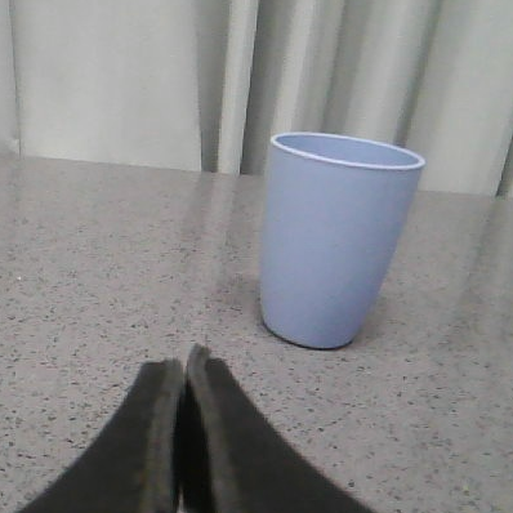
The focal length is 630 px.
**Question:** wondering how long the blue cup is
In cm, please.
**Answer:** 12.2

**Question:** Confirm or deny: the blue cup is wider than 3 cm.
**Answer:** Yes.

